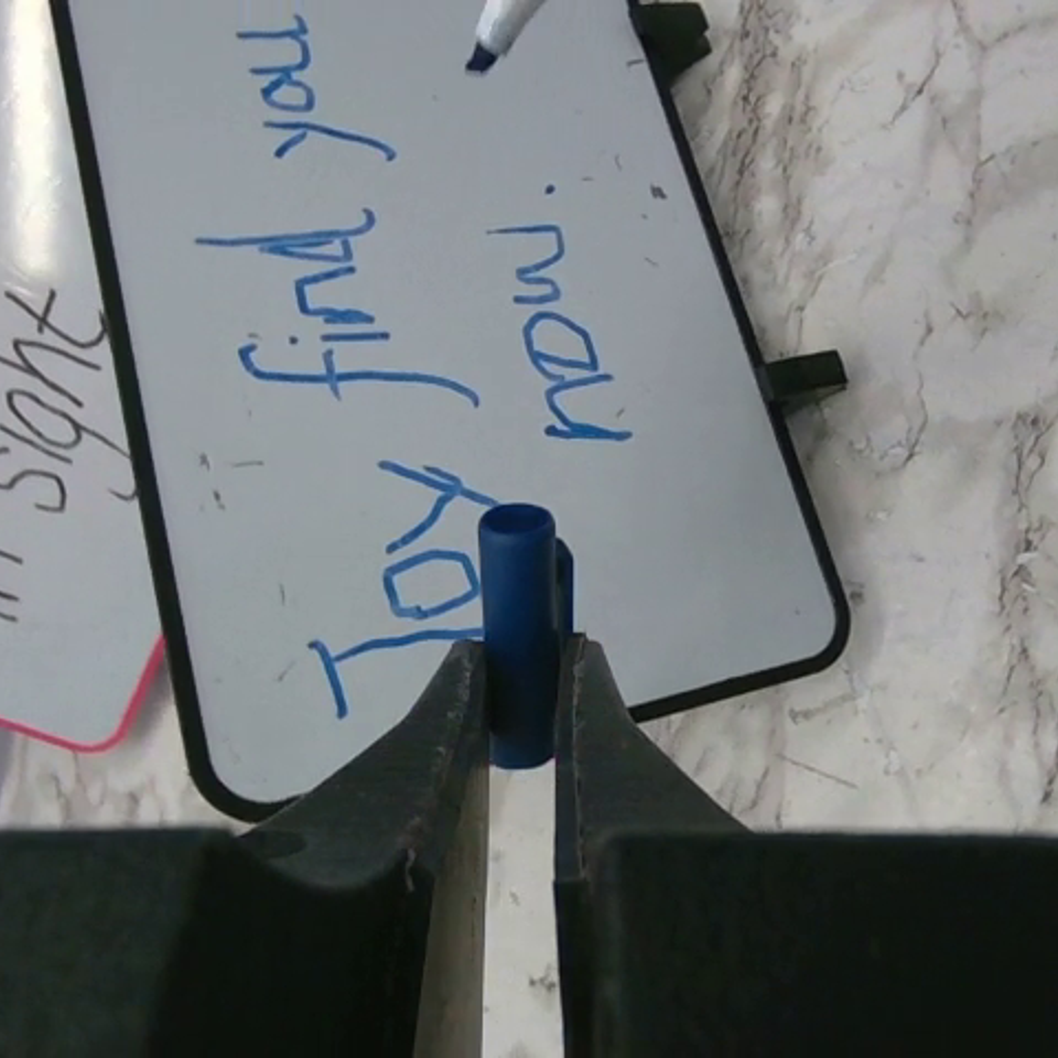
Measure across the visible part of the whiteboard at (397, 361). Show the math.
Actual size ≈ 20.5 cm
Edge pixels: (128, 411), (732, 299)
Size in the image = √((732 − 128)² + (411 − 299)²) = 614 px
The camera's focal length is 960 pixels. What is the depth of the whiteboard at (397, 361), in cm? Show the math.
Distance = focal length × actual size / size in the image = 960 × 20.5 / 614 = 32.1 cm
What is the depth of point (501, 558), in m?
0.133
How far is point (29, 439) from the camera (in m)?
0.496
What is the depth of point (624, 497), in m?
0.309
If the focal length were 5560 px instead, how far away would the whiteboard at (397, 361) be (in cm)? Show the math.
Distance = focal length × actual size / size in the image = 5560 × 20.5 / 614 = 185.6 cm
